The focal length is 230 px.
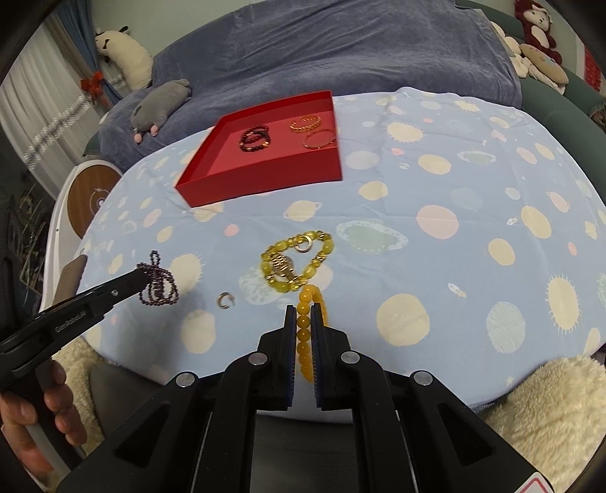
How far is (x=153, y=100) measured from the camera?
2.870 ft

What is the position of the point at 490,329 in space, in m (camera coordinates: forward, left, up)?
(0.148, -0.161, -0.064)

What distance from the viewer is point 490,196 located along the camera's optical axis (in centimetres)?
21.8

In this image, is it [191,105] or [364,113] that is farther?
[191,105]

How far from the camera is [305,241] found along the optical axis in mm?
248

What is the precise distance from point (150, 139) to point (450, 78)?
1462mm

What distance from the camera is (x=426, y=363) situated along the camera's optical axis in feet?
0.504

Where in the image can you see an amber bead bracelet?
[305, 330]

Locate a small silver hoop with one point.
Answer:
(224, 300)

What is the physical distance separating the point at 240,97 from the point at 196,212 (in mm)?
803

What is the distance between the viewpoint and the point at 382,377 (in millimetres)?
62

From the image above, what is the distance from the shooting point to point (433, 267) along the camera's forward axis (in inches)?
7.70

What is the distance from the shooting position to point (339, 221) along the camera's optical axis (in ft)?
0.822

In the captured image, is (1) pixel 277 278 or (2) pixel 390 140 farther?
(2) pixel 390 140

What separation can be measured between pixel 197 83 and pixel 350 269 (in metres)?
1.576

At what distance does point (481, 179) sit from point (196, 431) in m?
0.360

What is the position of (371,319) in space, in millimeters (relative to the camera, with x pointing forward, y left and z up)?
(187, -56, -54)

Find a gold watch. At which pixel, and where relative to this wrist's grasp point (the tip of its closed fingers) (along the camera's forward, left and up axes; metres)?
(295, 262), offset (0.108, 0.010, 0.030)

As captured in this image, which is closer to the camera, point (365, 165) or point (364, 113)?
point (365, 165)

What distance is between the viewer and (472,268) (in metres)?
0.183
